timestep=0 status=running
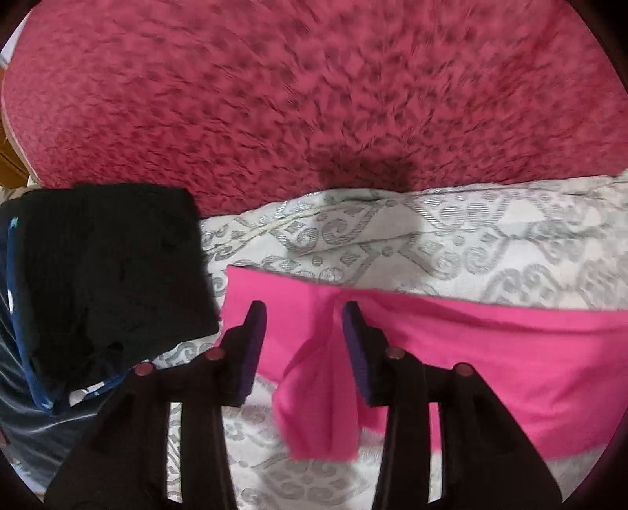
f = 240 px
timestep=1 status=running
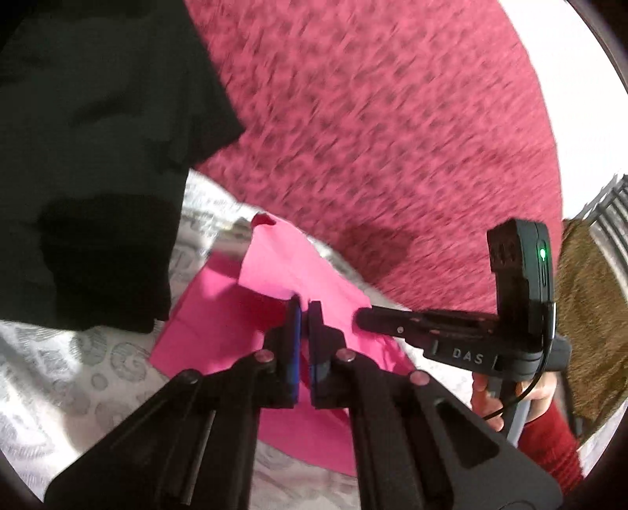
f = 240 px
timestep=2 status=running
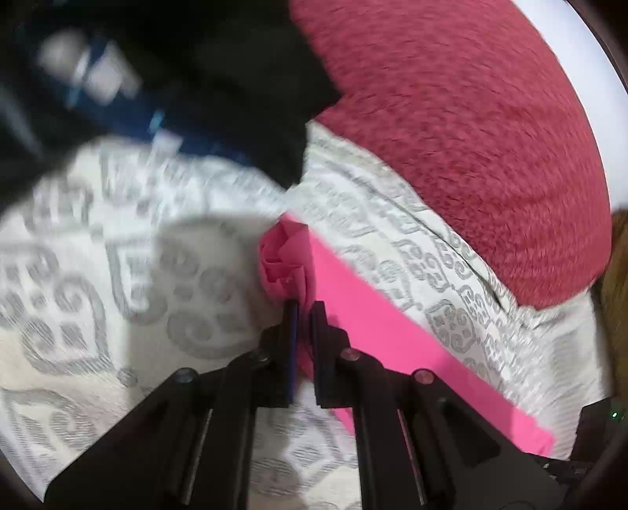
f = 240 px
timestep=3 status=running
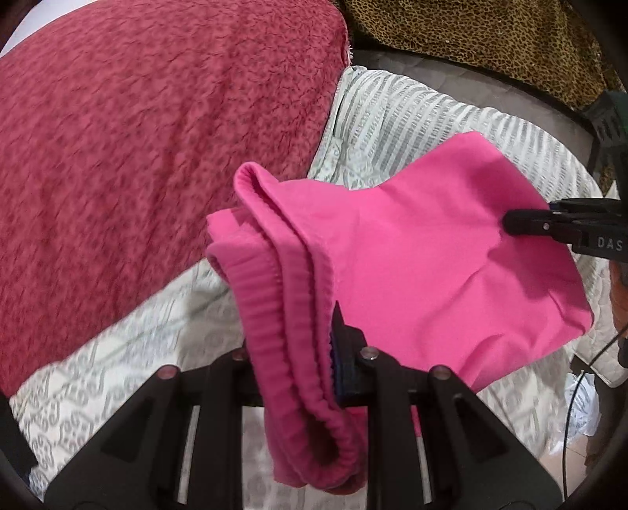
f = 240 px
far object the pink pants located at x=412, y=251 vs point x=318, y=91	point x=318, y=91
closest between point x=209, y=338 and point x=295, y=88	point x=209, y=338
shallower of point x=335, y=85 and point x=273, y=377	point x=273, y=377
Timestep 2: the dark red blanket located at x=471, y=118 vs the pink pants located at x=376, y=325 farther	the dark red blanket
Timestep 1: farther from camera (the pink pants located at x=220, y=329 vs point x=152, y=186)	the pink pants located at x=220, y=329
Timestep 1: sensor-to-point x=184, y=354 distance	12 cm
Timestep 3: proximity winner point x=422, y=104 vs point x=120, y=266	point x=120, y=266
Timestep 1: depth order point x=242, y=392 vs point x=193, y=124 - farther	point x=193, y=124
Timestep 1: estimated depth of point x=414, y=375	7 cm
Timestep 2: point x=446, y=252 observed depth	32 cm
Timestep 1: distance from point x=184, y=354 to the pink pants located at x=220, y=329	3 cm
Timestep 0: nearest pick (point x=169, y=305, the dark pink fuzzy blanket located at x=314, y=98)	the dark pink fuzzy blanket located at x=314, y=98
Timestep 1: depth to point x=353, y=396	7 cm
